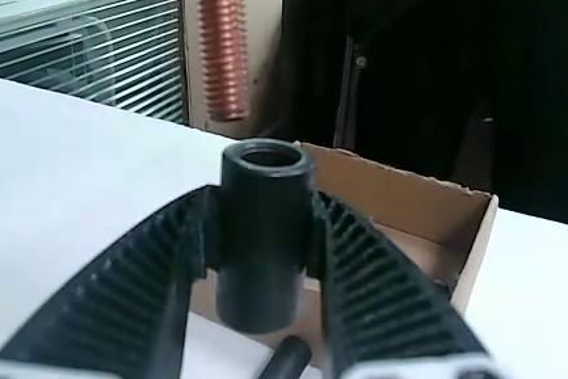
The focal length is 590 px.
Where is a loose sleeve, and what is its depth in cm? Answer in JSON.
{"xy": [282, 373], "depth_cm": 30.0}
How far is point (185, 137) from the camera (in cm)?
57.0
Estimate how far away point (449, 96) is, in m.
0.873
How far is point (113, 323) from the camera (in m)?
0.091
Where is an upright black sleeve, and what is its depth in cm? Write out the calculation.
Pixel: (265, 255)
Endpoints: (254, 334), (272, 139)
Span in pixels = √((272 − 254)² + (334 − 139)²) = 196 px
Physical span ≈ 4.5 cm
Depth = focal length × physical span / span in pixels = 590 × 4.5 / 196 = 13.5 cm
